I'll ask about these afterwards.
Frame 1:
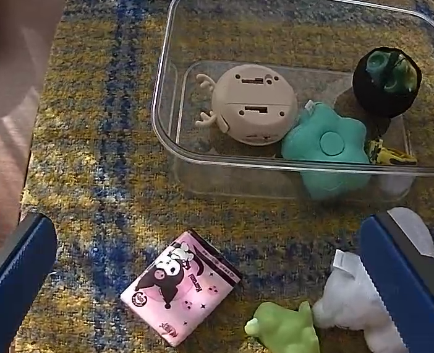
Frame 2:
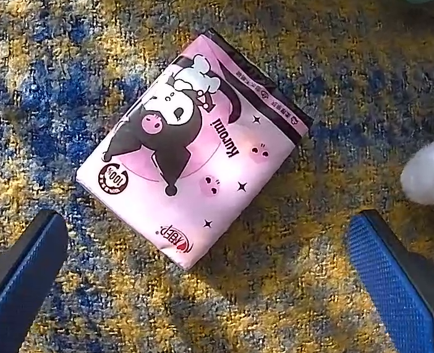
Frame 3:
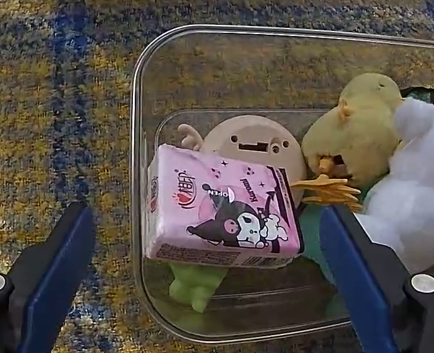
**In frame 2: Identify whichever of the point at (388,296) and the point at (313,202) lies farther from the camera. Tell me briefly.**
The point at (313,202) sits farther back.

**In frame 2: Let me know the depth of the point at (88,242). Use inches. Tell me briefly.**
I'd say 5.9 inches.

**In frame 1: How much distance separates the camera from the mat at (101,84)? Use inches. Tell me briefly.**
Estimated at 13.2 inches.

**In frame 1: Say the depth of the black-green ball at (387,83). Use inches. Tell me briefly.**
About 12.1 inches from the camera.

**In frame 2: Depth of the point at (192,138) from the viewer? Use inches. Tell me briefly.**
I'd estimate 5.0 inches.

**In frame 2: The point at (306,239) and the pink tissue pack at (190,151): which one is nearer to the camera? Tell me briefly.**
The pink tissue pack at (190,151) is nearer.

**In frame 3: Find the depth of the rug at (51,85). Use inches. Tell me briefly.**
Estimated at 9.9 inches.

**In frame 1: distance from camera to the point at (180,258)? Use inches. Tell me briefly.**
Close to 10.3 inches.

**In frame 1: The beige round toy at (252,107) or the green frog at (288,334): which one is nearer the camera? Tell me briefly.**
It's the green frog.

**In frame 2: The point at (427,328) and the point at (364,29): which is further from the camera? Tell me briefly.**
The point at (364,29) lies farther out.

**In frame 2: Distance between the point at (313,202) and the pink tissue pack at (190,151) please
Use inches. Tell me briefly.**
Close to 2.5 inches.

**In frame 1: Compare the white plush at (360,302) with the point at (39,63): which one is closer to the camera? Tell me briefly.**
The white plush at (360,302) is closer.

